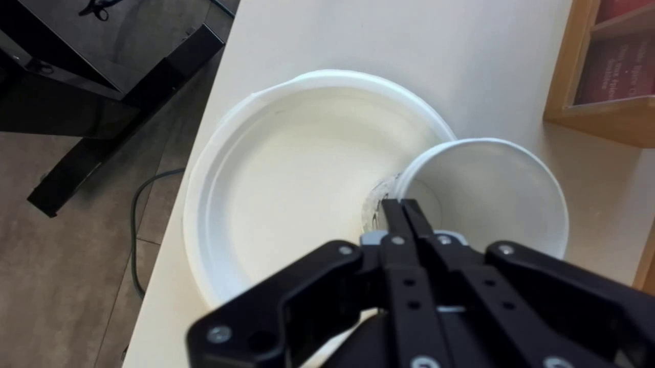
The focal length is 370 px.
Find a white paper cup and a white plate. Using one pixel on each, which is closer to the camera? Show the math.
White paper cup: at (483, 187), depth ~ 21.5 cm
White plate: at (328, 132), depth ~ 28.9 cm
Comparison: 21.5 < 28.9
Closer: white paper cup
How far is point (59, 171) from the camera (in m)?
0.934
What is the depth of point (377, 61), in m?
0.296
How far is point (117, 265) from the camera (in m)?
1.093
